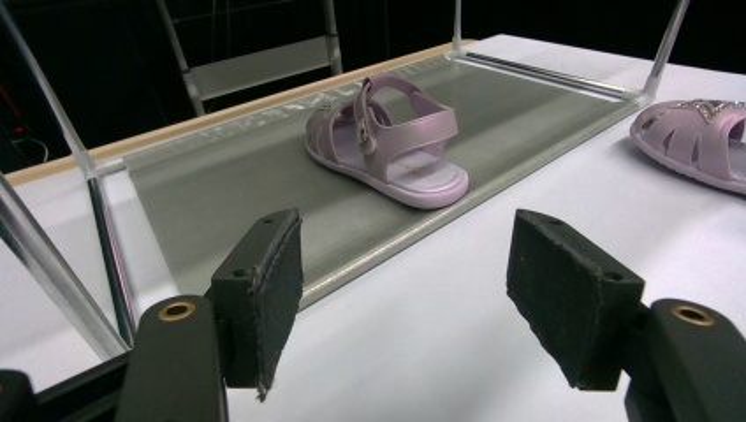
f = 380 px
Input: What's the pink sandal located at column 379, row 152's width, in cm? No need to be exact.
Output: 8
